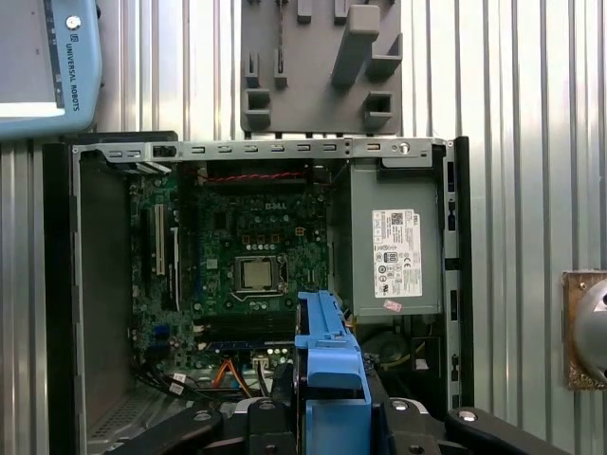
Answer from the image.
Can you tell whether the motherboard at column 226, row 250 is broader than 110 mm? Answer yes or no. yes
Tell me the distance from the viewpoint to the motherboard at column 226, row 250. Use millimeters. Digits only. 467
